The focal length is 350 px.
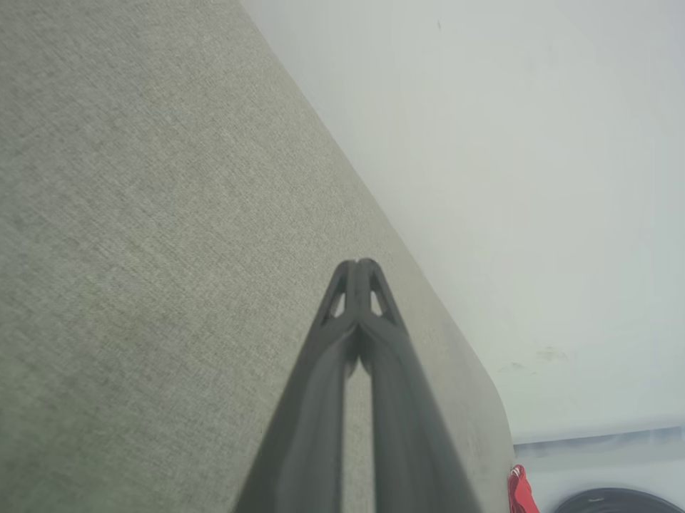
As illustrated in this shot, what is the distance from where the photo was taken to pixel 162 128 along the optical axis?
0.20 m

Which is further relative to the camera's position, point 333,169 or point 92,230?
point 333,169

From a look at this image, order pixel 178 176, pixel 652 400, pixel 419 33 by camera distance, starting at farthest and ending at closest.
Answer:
1. pixel 652 400
2. pixel 419 33
3. pixel 178 176

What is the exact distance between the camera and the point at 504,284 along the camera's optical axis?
2.471ft

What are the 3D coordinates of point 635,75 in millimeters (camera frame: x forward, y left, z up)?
(453, -424, 264)

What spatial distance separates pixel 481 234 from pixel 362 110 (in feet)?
1.09

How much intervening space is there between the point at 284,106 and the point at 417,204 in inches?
15.17

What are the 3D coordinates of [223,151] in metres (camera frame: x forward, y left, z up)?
(0.238, 0.079, 0.071)

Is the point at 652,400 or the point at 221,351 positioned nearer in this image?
the point at 221,351

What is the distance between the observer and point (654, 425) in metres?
1.00

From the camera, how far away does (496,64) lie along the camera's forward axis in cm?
48.5

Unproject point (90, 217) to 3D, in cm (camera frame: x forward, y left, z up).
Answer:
(15.8, 10.9, 1.7)

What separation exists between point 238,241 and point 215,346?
0.216 ft

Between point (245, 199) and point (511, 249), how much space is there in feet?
1.99

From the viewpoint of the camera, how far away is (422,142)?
583 millimetres

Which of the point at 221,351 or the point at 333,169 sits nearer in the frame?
the point at 221,351

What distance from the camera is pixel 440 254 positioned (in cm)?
73.1

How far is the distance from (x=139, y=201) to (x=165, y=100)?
7.4 cm

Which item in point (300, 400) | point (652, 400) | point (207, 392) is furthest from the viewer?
point (652, 400)

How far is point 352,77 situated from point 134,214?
1.520 ft

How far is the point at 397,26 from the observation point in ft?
1.58

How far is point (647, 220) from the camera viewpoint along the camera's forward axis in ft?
1.93

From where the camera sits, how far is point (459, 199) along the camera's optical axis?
2.099 ft
